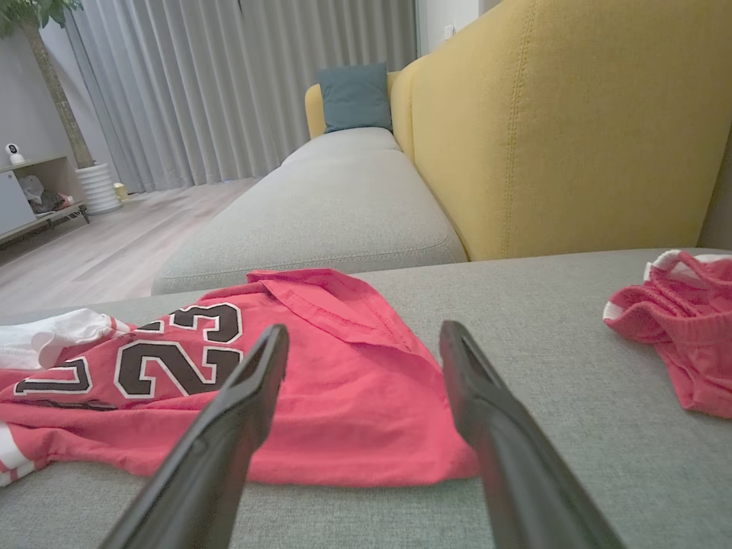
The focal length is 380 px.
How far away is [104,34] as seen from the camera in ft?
10.622

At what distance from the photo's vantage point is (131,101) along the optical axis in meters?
3.454

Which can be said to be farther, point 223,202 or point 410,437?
point 223,202

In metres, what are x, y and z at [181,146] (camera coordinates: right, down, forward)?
(-1.767, -1.218, 3.635)

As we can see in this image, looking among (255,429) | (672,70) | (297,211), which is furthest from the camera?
(297,211)

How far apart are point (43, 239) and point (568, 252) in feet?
10.686

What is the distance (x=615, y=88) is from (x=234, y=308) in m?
0.492

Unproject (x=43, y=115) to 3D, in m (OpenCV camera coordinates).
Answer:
(-2.476, -1.227, 2.851)

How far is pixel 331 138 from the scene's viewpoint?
2232mm

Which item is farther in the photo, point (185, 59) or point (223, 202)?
point (185, 59)

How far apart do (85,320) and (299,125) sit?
3594mm

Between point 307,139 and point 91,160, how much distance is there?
182.1cm

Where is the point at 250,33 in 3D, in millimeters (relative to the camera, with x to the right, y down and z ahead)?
(-974, -2030, 3267)

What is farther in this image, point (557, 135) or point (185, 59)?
point (185, 59)

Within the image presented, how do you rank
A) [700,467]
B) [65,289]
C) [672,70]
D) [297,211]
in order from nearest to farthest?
[700,467], [672,70], [297,211], [65,289]

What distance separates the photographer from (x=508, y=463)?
0.215ft

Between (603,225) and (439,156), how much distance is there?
1.538ft

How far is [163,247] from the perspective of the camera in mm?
1987

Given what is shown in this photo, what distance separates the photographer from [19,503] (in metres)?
0.195

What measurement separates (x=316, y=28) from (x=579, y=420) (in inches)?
148.62

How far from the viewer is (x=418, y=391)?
0.225 m

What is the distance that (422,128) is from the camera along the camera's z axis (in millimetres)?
1207

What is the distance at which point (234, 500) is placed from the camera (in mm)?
67
